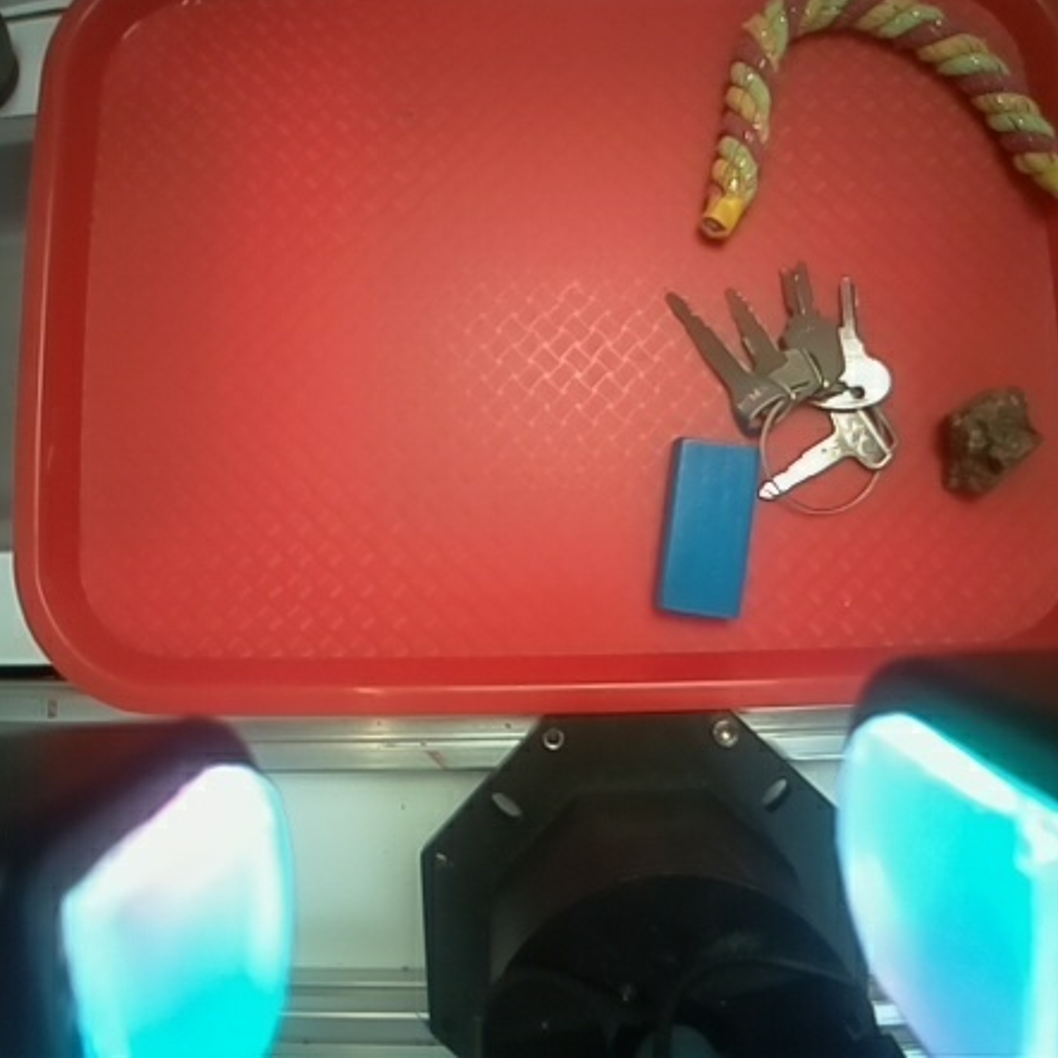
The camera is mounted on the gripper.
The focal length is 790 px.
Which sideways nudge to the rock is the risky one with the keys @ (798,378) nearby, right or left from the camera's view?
left

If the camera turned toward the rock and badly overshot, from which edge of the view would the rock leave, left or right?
left

